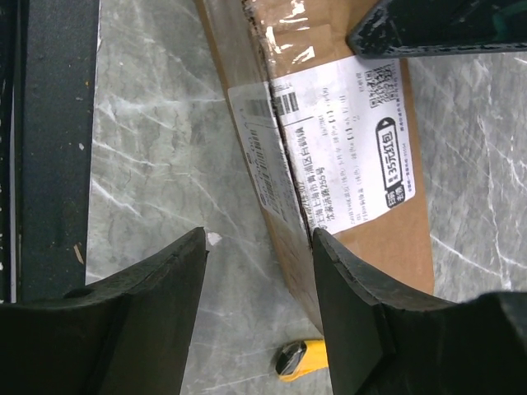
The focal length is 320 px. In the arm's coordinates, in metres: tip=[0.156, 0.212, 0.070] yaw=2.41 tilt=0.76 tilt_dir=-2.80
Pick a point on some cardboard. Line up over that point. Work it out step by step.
Cardboard: pixel (258, 37)
Where the gripper would land: (221, 204)
Offset right in the picture ≈ -0.001 m
Offset up in the picture ≈ 0.084 m
Picture right, in the arm's axes = (cos(yaw), sin(yaw)) = (cos(2.41), sin(2.41)) = (-0.744, 0.668)
Picture up, in the arm's axes = (-sin(yaw), cos(yaw)) = (-0.668, -0.744)
Move = offset right × picture right + offset up × picture up = -0.001 × (-0.744, 0.668) + 0.084 × (-0.668, -0.744) = (-0.055, -0.063) m
Goal = tip + move = (0.156, 0.212) + (-0.055, -0.063) = (0.101, 0.149) m
Length of the move = √((-0.055)² + (-0.063)²) = 0.084 m
Lined up already (within 0.02 m)? 0.084 ≥ 0.02, so no
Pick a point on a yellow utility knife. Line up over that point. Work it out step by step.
Yellow utility knife: pixel (305, 357)
Where the gripper would land: (221, 204)
Offset right in the picture ≈ 0.057 m
Offset up in the picture ≈ -0.125 m
Picture right, in the arm's axes = (cos(yaw), sin(yaw)) = (cos(2.41), sin(2.41)) = (-0.744, 0.668)
Picture up, in the arm's axes = (-sin(yaw), cos(yaw)) = (-0.668, -0.744)
Move = offset right × picture right + offset up × picture up = 0.057 × (-0.744, 0.668) + (-0.125) × (-0.668, -0.744) = (0.041, 0.131) m
Goal = tip + move = (0.156, 0.212) + (0.041, 0.131) = (0.197, 0.343) m
Length of the move = √(0.041² + 0.131²) = 0.137 m
Lined up already (within 0.02 m)? 0.137 ≥ 0.02, so no
